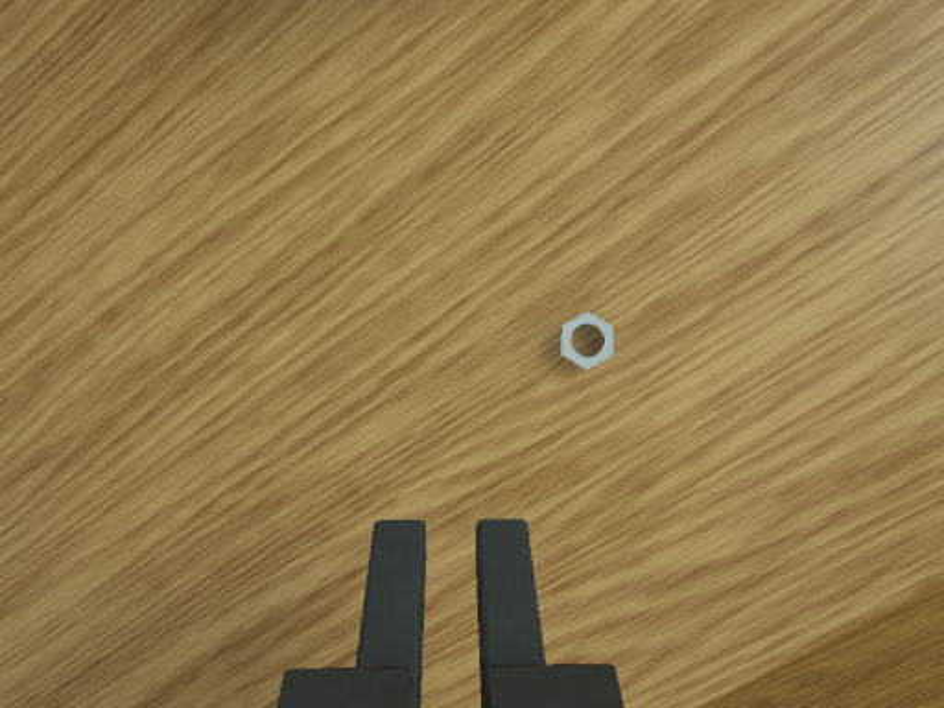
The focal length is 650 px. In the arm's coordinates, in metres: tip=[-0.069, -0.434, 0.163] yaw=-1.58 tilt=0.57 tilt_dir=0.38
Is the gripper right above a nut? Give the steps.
Nut: at (570, 349)
Going straight down, the gripper lands at: (503, 466)
Gap right in the picture ≈ 0.024 m
Gap up in the picture ≈ 0.040 m
Picture right, in the arm's axes = (cos(yaw), sin(yaw)) = (cos(-1.58), sin(-1.58)) = (-0.009, -1.000)
Picture up, in the arm's axes = (-sin(yaw), cos(yaw)) = (1.000, -0.009)
Move = gap right · picture right + gap up · picture up = 0.024 · (-0.009, -1.000) + 0.040 · (1.000, -0.009) = (0.040, -0.024) m
New position = tip + move = (-0.069, -0.434) + (0.040, -0.024) = (-0.029, -0.458) m
Distance to move = √(0.040² + (-0.024)²) = 0.047 m
Lined up (within 0.02 m)? 0.047 ≥ 0.02, so no
